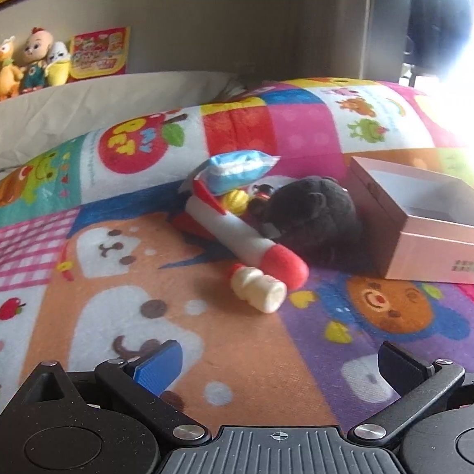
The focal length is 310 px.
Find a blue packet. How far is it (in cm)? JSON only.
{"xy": [241, 168], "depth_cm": 31.5}
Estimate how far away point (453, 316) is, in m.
0.25
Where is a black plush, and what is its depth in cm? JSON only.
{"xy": [315, 215], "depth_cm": 26.5}
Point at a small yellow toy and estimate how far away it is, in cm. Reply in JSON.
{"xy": [237, 201], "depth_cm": 33.9}
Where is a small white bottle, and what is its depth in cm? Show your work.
Position in the image: (257, 287)
Endpoints: (231, 275), (282, 302)
Span in the image = sqrt((282 - 231)^2 + (302 - 275)^2) = 58 px
Real span: about 4.4 cm
Depth = focal length * real span / span in the image = 310 * 4.4 / 58 = 23.5 cm
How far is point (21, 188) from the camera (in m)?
0.35
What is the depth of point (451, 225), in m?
0.26
